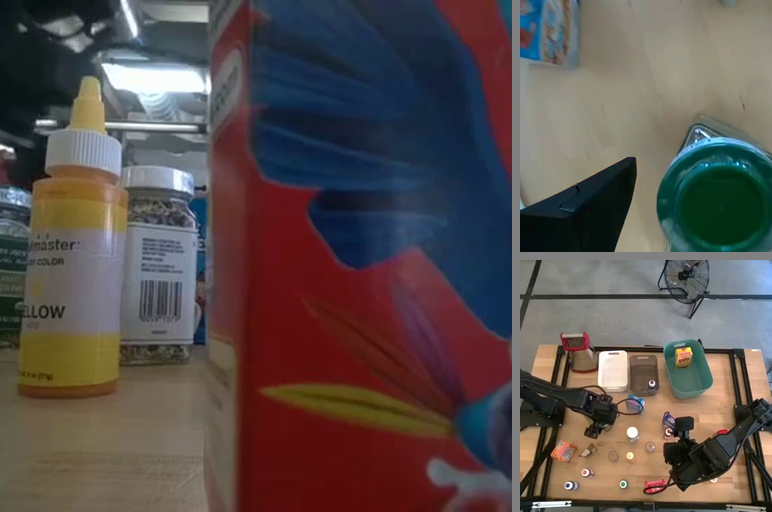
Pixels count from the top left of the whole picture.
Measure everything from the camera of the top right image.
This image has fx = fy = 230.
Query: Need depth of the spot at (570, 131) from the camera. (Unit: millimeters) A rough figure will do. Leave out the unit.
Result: 200
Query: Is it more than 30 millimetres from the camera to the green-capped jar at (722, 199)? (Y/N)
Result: Y
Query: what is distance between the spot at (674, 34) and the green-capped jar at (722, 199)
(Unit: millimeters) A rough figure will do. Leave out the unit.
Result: 137
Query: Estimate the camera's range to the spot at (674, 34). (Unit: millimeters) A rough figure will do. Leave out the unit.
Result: 171
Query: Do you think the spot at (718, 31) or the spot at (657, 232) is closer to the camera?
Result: spot at (718, 31)
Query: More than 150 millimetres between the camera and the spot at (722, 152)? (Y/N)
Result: N
